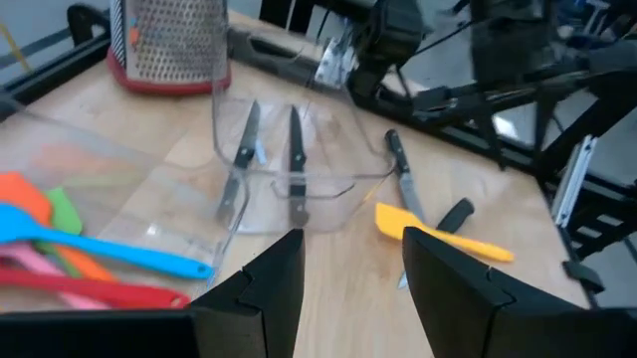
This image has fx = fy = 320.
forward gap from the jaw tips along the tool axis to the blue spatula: 12.3 cm.
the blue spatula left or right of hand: Left.
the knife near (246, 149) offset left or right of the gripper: Left: 10.4 cm.
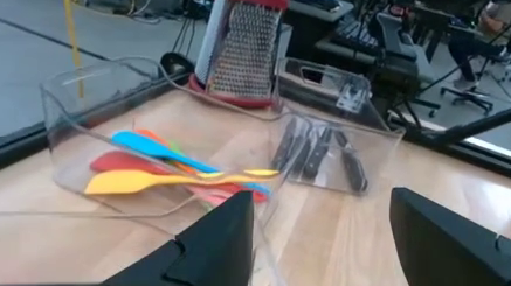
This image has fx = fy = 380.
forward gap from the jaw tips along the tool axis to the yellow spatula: 26.6 cm.
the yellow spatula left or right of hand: Left.
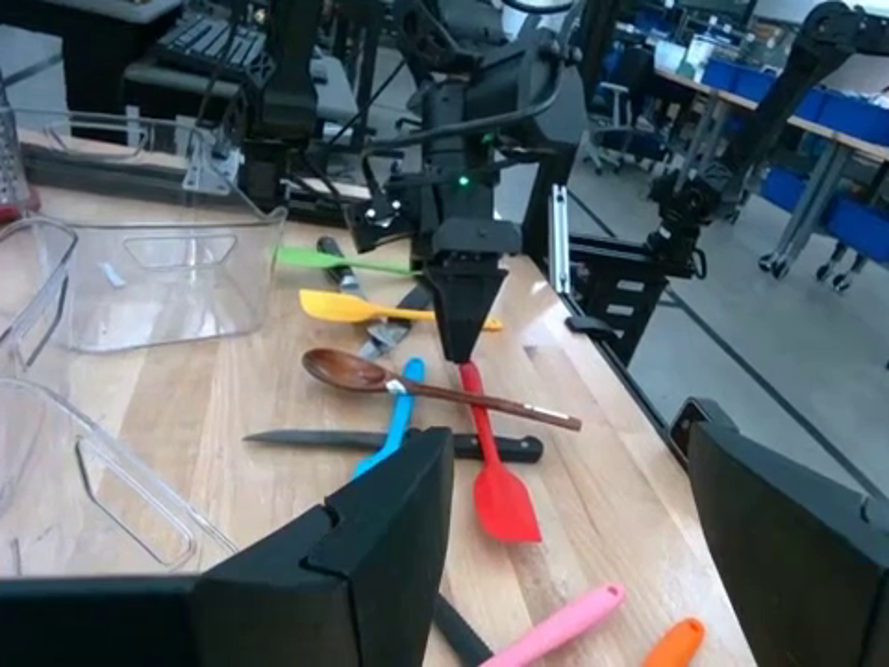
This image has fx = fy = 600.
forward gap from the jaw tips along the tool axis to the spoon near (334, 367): 33.3 cm.
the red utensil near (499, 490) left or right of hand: Left.
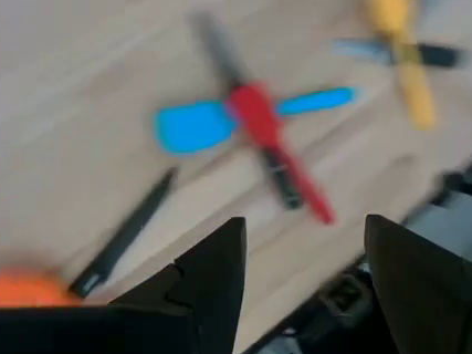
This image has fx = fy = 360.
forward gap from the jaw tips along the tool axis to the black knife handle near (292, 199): 24.5 cm.
